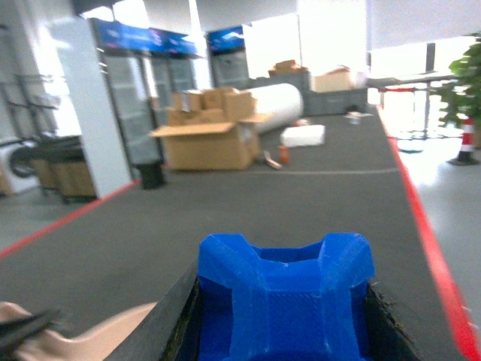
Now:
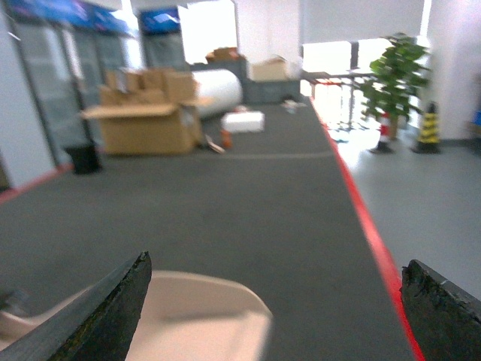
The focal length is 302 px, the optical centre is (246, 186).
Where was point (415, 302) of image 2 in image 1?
on the gripper
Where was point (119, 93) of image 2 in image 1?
[183, 113]
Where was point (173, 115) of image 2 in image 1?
[231, 132]
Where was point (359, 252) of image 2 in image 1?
[420, 285]
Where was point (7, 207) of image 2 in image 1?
[87, 218]
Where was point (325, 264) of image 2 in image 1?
hidden
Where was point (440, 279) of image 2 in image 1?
on the gripper
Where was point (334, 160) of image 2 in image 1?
[398, 178]
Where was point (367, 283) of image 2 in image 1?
[427, 324]
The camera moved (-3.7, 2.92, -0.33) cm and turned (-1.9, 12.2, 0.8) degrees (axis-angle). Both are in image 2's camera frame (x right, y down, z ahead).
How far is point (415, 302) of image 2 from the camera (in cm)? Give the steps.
Match in image 1: it moves with the camera, so can't triangulate
Depth by eye ≈ 9.0 cm
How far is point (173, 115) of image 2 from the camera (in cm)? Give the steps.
Match in image 1: (231, 132)
Lens distortion: small
Corrected for the turn = (231, 132) rotated by (1.9, -12.2, -0.8) degrees = (164, 120)
Parallax in x = 164 - 173 = -9 px, too small to triangulate
Depth by eye ≈ 147.4 cm
